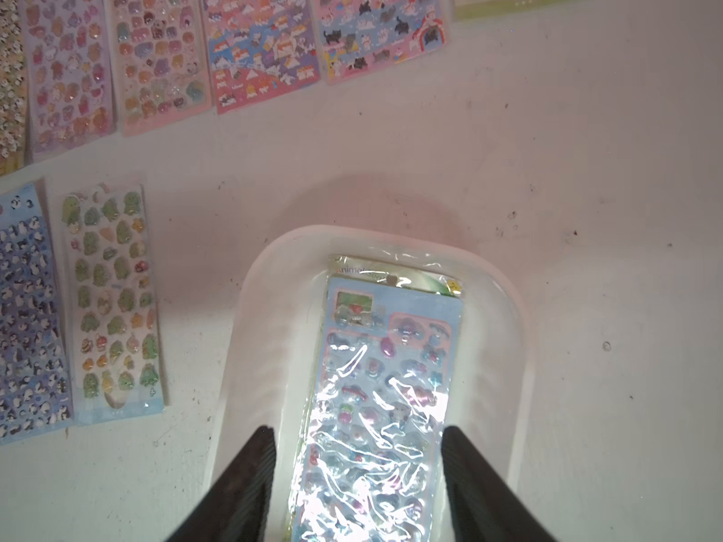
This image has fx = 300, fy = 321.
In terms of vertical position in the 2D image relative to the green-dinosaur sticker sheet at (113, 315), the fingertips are further down.
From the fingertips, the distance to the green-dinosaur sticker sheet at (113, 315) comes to 28.5 cm.
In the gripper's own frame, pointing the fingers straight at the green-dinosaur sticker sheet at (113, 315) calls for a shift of 22.2 cm to the left and 6.8 cm down.
